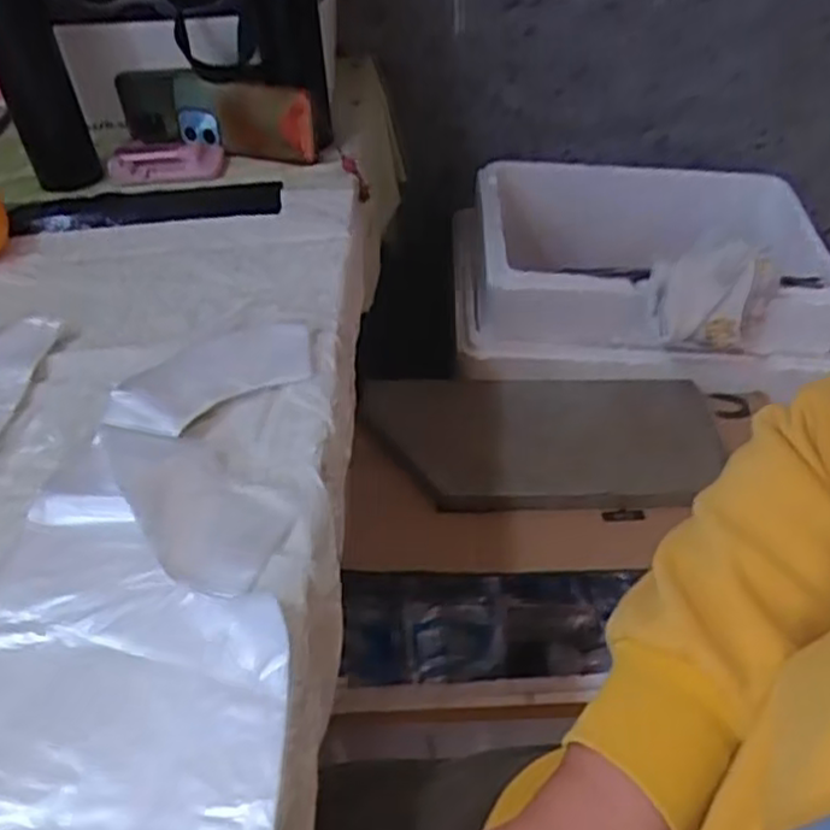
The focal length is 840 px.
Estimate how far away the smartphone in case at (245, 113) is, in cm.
86.4
